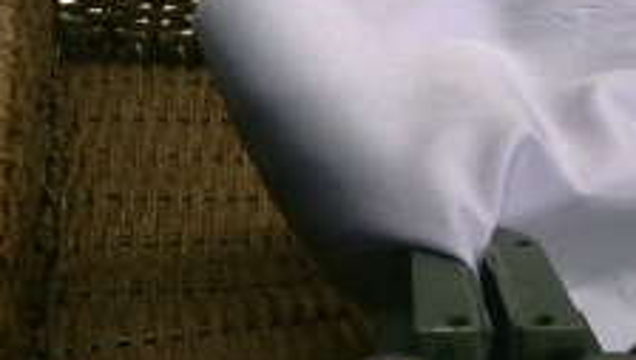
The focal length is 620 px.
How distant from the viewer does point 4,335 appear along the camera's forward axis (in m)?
0.176

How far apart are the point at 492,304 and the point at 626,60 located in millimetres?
107

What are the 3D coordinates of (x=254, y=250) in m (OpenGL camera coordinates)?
(-0.031, -0.037, -0.322)

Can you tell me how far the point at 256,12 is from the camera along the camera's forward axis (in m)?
0.175

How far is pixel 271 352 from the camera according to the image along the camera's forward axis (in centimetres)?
29.0

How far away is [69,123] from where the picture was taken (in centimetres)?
34.3

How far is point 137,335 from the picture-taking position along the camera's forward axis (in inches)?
11.13

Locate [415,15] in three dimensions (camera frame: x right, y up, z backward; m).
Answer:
(0.028, 0.046, -0.177)

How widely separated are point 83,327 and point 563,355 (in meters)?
0.249

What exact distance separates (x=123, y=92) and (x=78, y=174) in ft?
0.194

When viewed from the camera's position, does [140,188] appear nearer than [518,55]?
No

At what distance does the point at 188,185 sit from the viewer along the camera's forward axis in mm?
337

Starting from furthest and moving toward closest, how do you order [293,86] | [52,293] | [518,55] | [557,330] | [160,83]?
[160,83], [52,293], [518,55], [293,86], [557,330]

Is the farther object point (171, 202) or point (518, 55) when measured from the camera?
point (171, 202)

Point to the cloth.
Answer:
(529, 109)

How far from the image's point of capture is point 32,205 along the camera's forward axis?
25.7cm

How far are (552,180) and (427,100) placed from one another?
0.032 m

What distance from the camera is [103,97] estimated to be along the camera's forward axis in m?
0.358
